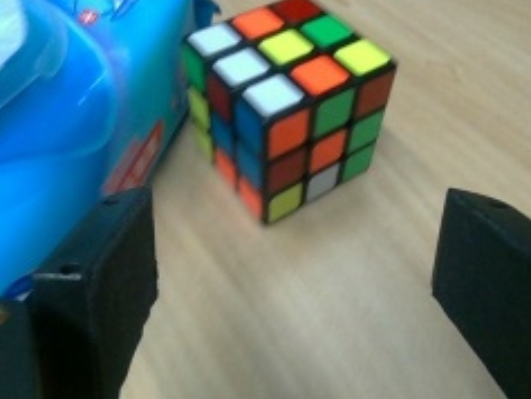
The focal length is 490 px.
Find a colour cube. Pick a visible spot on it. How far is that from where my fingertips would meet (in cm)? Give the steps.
Where the fingertips would meet: pixel (286, 229), depth ≈ 11.2 cm
Colour cube: pixel (290, 77), depth ≈ 16.4 cm
Forward = object depth − fingertip depth = 16.4 − 11.2 = 5.2 cm
Right of the fingertips ≈ 0.5 cm
Down from the fingertips ≈ -4.8 cm
Straight-line distance = √(forward² + right² + down²) = √(5.2² + 0.5² + (-4.8)²) = 7.1 cm
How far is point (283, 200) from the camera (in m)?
0.19
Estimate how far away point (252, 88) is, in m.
0.16
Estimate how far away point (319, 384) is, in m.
0.16
